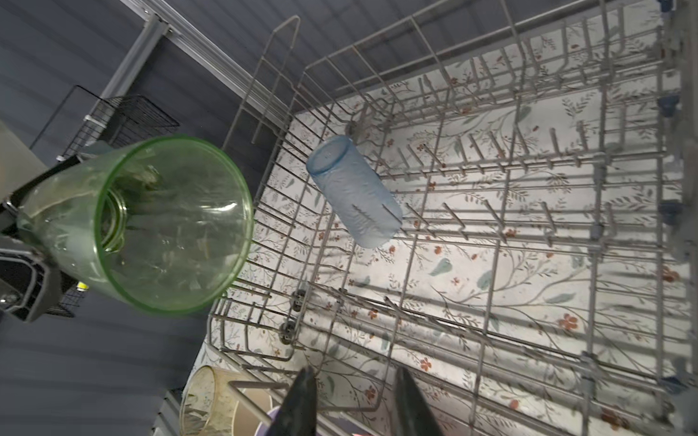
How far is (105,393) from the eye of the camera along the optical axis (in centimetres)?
69.0

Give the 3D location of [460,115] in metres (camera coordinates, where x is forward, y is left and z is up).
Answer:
(0.508, -0.181, 0.157)

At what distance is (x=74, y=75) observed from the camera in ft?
2.062

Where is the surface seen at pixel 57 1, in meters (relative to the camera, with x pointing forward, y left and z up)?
(0.606, 0.565, 0.395)

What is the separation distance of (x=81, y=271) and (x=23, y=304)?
98 millimetres

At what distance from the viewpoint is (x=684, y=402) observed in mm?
201

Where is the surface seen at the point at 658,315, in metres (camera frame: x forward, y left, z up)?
(0.252, -0.244, -0.071)

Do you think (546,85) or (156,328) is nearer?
(546,85)

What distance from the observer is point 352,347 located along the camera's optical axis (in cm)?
47.8

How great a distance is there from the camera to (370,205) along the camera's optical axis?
0.415 metres

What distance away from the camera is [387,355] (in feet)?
1.438

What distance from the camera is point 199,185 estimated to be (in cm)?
18.4

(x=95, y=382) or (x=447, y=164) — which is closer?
(x=447, y=164)

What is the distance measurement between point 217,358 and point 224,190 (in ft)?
2.067

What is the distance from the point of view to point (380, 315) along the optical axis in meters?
0.468

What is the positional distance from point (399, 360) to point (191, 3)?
0.791m

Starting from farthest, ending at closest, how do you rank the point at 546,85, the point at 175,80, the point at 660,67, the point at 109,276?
the point at 175,80 > the point at 546,85 > the point at 660,67 > the point at 109,276

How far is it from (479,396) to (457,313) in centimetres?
8.5

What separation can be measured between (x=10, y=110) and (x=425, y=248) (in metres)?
0.758

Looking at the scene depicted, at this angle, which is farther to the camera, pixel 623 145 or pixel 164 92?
pixel 164 92

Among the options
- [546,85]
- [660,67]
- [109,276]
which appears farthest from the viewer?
[546,85]

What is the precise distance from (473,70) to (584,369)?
41.5 centimetres

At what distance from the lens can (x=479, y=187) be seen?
1.439ft
